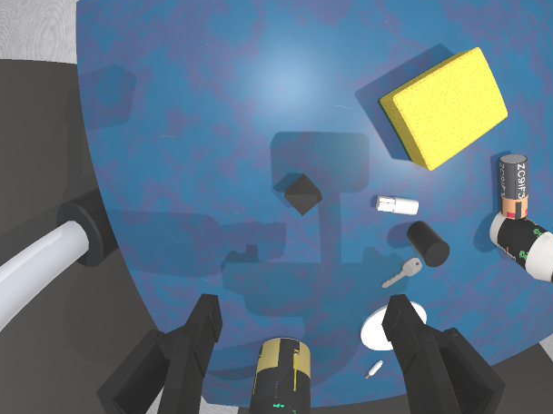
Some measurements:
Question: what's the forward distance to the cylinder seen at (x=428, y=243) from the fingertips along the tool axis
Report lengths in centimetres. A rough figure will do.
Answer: 7 centimetres or so.

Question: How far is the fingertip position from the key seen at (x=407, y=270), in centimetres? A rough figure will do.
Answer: Looks like 17 centimetres.

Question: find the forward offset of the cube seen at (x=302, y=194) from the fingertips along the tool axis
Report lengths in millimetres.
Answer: That'd be 96 millimetres.

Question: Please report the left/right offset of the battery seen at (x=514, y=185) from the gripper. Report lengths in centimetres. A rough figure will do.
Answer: 22 centimetres right.

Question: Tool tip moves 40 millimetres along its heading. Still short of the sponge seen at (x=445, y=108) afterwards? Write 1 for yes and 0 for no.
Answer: 1

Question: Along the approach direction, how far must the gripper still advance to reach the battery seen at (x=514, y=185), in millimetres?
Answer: The battery seen at (x=514, y=185) is 81 millimetres ahead.

